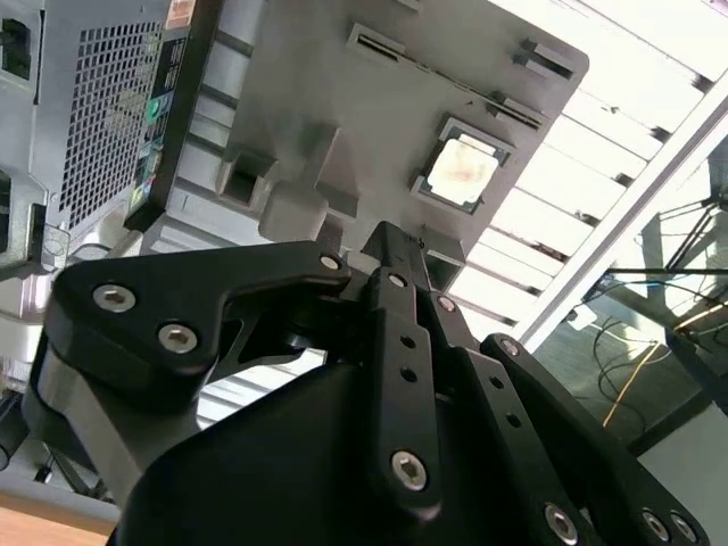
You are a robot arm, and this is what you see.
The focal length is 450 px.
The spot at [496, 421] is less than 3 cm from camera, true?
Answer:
No
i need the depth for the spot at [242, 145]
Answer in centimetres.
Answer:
34.7 cm
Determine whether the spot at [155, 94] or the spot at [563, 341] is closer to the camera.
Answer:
The spot at [155, 94]
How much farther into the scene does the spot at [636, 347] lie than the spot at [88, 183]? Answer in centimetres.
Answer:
123.5 cm
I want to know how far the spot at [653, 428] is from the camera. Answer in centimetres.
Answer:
168.9 cm
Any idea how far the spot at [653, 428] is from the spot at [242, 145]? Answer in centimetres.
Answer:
192.9 cm
